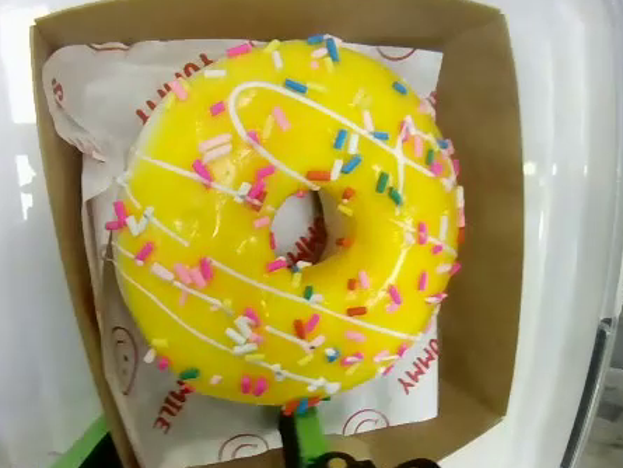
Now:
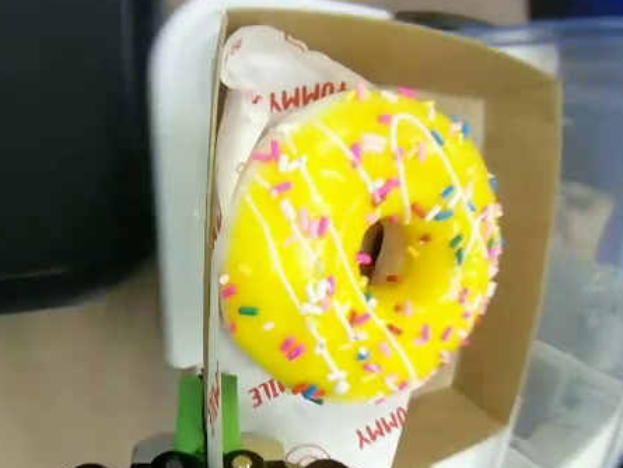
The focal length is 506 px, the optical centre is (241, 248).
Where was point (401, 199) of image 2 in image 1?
moved
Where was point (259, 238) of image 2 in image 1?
moved
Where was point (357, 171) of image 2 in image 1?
moved
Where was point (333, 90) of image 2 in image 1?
moved
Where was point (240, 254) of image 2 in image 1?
moved
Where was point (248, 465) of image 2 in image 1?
on the gripper
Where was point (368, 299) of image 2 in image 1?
moved
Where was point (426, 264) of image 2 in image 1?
moved
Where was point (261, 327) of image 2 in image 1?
moved
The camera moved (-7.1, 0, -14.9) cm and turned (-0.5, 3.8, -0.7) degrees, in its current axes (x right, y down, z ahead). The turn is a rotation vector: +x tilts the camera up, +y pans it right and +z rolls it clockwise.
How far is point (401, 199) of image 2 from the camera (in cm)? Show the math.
Same point in image 1: it moved, so can't triangulate
Depth by eye: about 12.0 cm
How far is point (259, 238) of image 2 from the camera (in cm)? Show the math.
Same point in image 1: it moved, so can't triangulate
Depth by eye: about 11.0 cm
